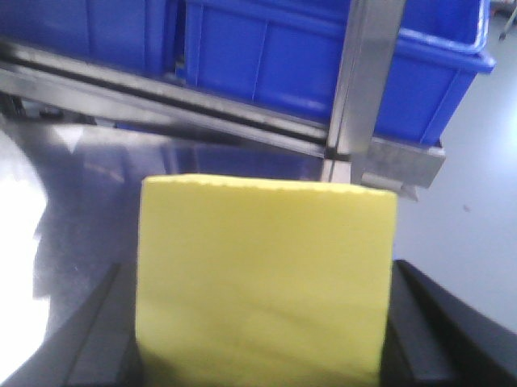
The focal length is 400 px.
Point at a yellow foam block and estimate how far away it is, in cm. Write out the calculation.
Location: (266, 278)
Endpoints: (137, 279), (390, 290)
Size in pixels = √((390 - 137)² + (290 - 279)²) = 253 px
True size ≈ 5.4 cm
Depth = focal length · true size / size in pixels = 400 · 5.4 / 253 = 8.5 cm
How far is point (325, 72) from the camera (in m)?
0.634
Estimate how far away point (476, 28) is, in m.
0.612
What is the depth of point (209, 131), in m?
0.656
